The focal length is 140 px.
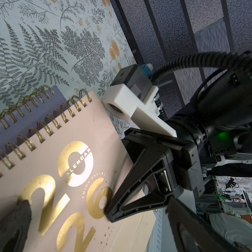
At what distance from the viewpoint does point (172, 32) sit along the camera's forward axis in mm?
542

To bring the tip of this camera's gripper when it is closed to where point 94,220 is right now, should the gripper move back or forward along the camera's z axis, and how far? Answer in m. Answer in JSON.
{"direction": "forward", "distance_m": 0.050}

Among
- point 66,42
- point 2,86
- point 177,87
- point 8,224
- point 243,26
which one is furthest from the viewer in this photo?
point 177,87

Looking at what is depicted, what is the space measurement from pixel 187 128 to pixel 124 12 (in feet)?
1.687

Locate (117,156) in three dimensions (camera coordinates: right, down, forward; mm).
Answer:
(-12, 35, 173)

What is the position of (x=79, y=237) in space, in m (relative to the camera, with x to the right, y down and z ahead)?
(-0.043, 0.097, 0.126)

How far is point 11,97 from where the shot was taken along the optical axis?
12.9 cm

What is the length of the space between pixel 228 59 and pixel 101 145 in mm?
120

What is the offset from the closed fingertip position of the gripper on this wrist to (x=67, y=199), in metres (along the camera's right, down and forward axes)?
(-0.032, 0.010, 0.023)

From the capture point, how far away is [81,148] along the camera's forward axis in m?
0.132

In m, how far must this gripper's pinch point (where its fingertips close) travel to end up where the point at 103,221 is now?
0.077

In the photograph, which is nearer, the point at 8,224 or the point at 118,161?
the point at 8,224

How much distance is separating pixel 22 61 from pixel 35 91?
1.44 inches

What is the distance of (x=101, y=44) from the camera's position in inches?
13.58

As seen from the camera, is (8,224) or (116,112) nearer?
(8,224)

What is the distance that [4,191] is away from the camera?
0.262 feet

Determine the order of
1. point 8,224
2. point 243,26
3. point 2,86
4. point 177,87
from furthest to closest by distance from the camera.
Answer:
1. point 177,87
2. point 243,26
3. point 2,86
4. point 8,224

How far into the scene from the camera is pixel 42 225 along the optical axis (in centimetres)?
9.7

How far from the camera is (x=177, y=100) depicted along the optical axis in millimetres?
679

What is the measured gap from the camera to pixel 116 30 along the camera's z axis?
456 mm

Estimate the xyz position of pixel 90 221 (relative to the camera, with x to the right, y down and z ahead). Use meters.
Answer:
(-0.036, 0.090, 0.138)

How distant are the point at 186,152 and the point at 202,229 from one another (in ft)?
0.303

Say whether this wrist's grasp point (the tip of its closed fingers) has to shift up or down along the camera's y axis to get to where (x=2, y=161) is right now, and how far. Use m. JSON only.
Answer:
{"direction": "up", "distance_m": 0.027}

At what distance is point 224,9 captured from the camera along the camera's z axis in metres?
0.490

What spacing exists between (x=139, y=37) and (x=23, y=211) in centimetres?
62.1

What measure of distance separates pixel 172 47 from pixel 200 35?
87mm

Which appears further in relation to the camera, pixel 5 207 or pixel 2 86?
pixel 2 86
